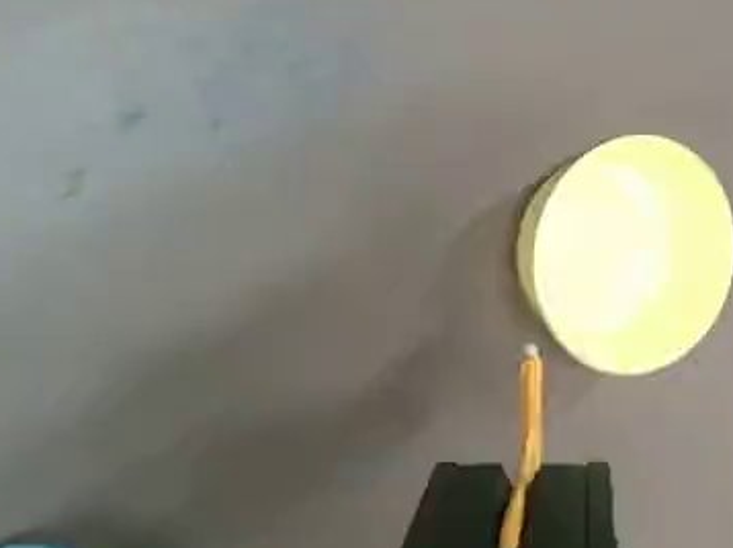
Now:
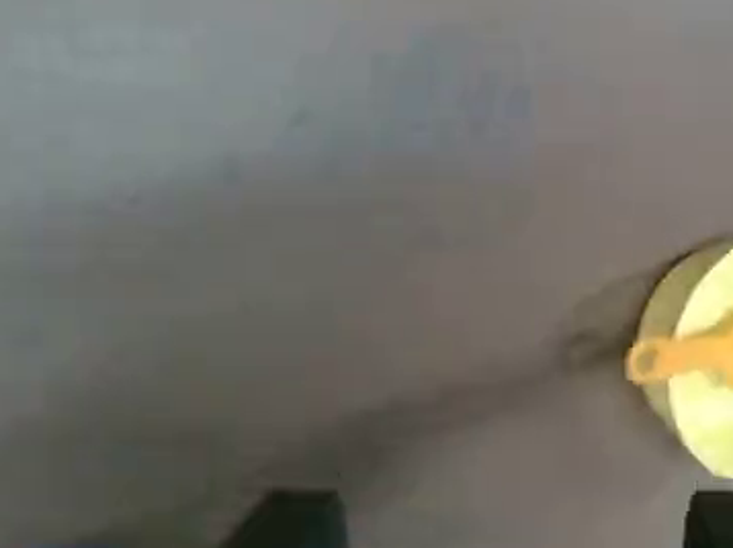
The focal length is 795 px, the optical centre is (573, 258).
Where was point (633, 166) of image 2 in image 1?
[476, 99]
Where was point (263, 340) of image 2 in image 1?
[144, 323]
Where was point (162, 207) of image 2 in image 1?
[17, 220]
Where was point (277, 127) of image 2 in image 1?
[110, 128]
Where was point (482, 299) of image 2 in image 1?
[350, 250]
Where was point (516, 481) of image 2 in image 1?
[424, 409]
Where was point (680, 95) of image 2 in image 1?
[510, 22]
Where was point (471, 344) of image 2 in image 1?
[350, 292]
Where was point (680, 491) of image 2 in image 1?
[591, 393]
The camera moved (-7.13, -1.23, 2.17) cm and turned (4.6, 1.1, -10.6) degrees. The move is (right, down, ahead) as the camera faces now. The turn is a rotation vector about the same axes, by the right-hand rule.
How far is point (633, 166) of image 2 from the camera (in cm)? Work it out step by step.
Same point in image 1: (476, 99)
Lens distortion: small
With the camera's turn undone = (476, 99) rotated by (-4.6, -1.1, 10.6) degrees = (487, 148)
Disparity in x = 487 - 633 = -146 px
Pixels from centre = 487 - 573 = -86 px
Depth = (focal length × move right - pixels from centre × move ahead) / disparity = (795 × (-7.13) - (-86) × 2.17) / (-146) = (-5668.35 - (-186.62)) / (-146) = -5481.73 / (-146) = 37.5 cm
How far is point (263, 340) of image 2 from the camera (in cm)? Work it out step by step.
Same point in image 1: (144, 323)
Lens distortion: small
With the camera's turn undone = (144, 323) rotated by (-4.6, -1.1, 10.6) degrees = (111, 305)
Disparity in x = 111 - 263 = -152 px
Pixels from centre = 111 - 573 = -462 px
Depth = (focal length × move right - pixels from centre × move ahead) / disparity = (795 × (-7.13) - (-462) × 2.17) / (-152) = (-5668.35 - (-1002.54)) / (-152) = -4665.81 / (-152) = 30.7 cm
